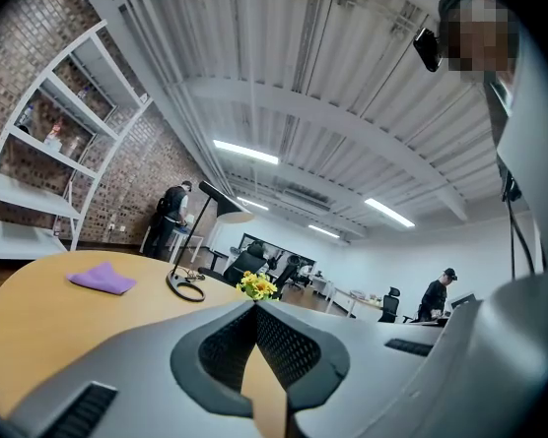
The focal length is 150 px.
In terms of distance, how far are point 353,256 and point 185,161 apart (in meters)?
5.827

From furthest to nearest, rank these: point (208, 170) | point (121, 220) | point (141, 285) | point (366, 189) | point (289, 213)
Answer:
point (289, 213) > point (208, 170) > point (366, 189) > point (121, 220) > point (141, 285)

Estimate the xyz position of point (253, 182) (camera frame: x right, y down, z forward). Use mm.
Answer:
(-644, -1192, 4740)

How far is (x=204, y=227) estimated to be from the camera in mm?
5185

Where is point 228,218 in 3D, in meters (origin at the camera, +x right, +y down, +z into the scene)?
(-0.175, -0.004, 0.552)

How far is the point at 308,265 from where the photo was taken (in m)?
5.501

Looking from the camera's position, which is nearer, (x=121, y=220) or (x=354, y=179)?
(x=121, y=220)

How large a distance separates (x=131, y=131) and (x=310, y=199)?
4.052m

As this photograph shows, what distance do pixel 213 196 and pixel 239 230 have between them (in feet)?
16.043

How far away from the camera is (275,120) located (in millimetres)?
2193

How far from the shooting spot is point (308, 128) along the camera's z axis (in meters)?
2.142

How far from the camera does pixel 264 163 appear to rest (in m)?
3.225

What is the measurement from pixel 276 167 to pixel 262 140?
2.241 feet

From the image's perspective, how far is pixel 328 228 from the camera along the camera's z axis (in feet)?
17.653

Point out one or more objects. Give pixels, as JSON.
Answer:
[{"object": "cloth", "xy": [103, 278]}]

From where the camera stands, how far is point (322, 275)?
540.6 centimetres

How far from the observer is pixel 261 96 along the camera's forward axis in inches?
64.01

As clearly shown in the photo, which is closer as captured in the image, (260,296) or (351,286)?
(260,296)
